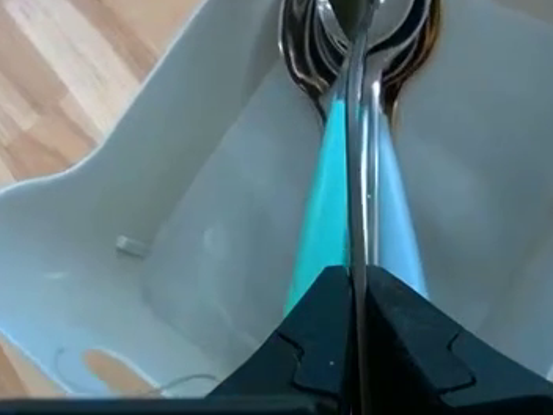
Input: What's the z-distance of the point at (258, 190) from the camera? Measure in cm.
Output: 20.3 cm
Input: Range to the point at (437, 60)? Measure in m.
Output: 0.200 m
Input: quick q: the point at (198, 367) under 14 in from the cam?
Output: Yes
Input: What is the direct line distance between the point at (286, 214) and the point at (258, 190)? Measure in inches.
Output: 0.6 in
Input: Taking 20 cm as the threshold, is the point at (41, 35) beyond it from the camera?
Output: Yes
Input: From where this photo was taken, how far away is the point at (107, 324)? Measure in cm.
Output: 17.4 cm
